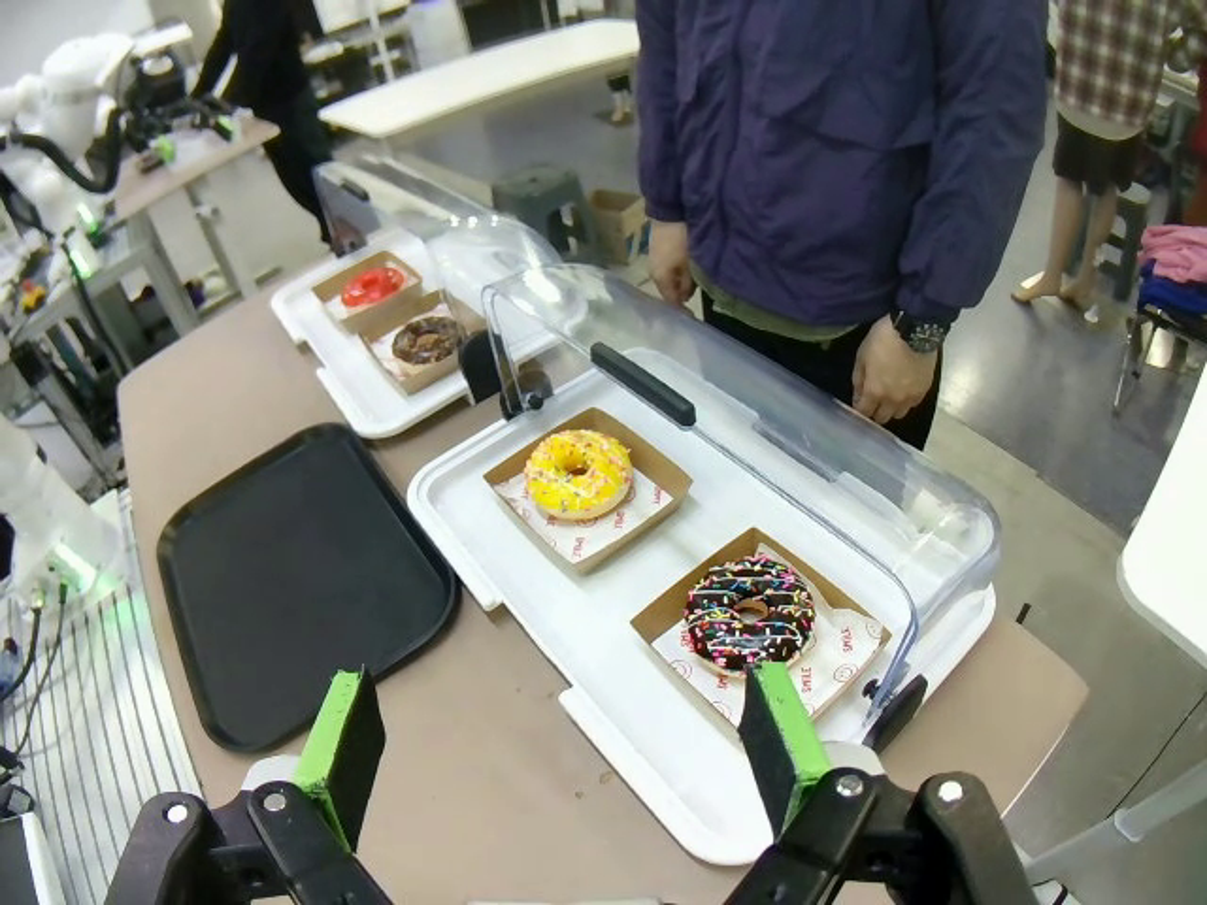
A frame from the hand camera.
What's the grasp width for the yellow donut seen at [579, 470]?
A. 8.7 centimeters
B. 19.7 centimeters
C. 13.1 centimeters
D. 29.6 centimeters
A
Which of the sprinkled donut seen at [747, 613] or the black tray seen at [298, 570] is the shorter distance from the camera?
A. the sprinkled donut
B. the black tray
A
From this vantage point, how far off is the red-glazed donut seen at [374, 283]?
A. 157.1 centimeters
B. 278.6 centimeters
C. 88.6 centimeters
C
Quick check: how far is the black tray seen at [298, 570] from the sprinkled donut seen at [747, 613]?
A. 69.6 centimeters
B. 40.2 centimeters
B
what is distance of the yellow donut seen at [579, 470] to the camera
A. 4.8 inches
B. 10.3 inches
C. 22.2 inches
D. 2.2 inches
C
